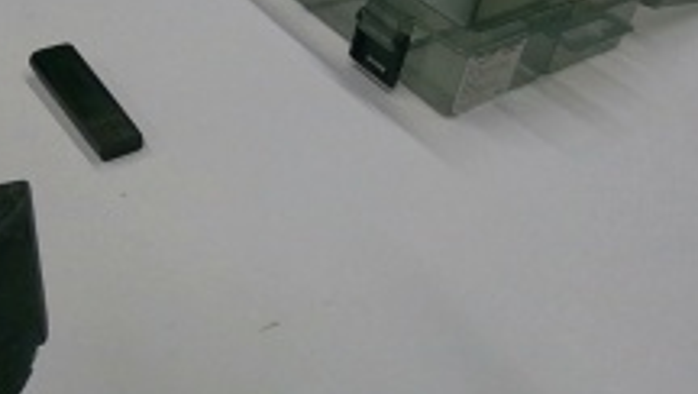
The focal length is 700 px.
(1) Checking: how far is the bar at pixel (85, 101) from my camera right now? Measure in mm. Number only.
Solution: 248
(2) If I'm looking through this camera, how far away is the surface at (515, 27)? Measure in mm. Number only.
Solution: 270
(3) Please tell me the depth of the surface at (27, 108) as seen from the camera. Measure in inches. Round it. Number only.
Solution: 10
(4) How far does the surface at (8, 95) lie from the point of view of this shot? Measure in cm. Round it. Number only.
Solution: 26
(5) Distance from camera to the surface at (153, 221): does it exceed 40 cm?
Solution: No
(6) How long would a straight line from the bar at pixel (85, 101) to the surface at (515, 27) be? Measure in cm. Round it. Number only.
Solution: 16
